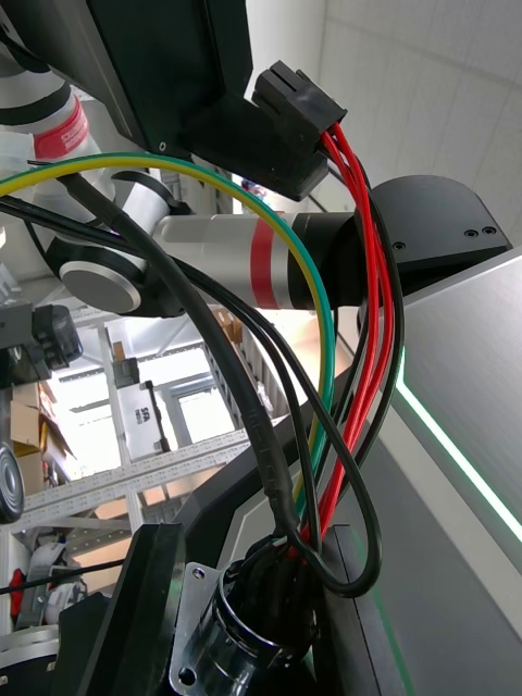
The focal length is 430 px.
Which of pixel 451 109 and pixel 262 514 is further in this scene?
pixel 451 109

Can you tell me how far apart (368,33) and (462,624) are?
2789 mm

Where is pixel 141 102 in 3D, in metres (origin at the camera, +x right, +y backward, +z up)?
(-0.047, -0.171, 0.098)

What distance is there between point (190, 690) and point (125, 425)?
118.37 inches

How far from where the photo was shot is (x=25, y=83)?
0.273 meters

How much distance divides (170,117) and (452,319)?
0.515ft

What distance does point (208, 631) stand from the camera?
0.269 feet

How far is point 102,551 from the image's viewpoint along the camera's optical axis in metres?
2.569

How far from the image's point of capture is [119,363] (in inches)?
121.47

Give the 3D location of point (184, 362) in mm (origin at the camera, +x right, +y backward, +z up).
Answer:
(-569, -3338, -127)

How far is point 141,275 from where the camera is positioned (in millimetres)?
405

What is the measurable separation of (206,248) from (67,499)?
249.8 centimetres

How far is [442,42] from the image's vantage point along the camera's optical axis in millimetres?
1817

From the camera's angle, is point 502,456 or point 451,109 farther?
point 451,109

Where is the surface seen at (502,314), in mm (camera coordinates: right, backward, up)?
(115, -199, 15)

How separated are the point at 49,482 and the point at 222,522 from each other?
2.907 metres

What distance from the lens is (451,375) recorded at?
0.187 metres

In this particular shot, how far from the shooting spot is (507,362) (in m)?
0.185

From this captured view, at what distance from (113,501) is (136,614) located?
2845 mm

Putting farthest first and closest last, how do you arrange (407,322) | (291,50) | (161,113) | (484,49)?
(291,50)
(484,49)
(407,322)
(161,113)

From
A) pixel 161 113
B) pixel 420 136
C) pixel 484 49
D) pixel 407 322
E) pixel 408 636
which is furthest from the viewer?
pixel 420 136

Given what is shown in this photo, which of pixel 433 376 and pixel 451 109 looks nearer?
pixel 433 376

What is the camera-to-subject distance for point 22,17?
0.559 feet
